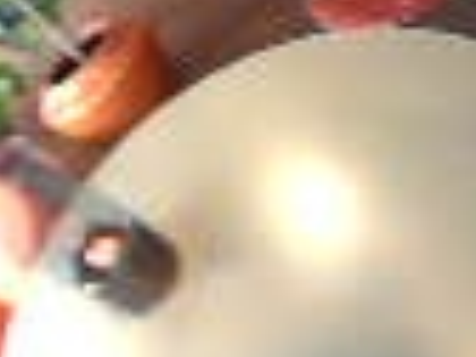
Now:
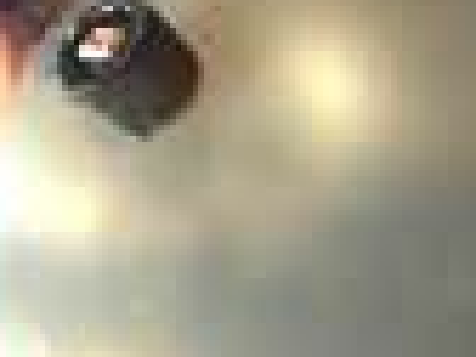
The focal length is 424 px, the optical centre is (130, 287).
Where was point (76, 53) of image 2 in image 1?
[84, 258]
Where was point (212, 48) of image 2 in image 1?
[193, 241]
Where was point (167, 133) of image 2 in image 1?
[159, 312]
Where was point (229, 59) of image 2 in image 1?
[208, 248]
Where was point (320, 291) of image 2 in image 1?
out of view
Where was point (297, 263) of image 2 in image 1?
out of view
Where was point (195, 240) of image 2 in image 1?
out of view
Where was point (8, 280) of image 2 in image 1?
out of view
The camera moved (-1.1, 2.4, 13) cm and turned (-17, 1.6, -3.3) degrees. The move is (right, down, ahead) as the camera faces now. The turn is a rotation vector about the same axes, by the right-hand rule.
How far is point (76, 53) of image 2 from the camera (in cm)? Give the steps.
Match in image 1: (84, 258)
Lens distortion: too large to triangulate
Depth by eye ≈ 32.7 cm
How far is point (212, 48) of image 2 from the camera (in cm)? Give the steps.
Match in image 1: (193, 241)
Lens distortion: too large to triangulate
Depth by eye ≈ 37.5 cm
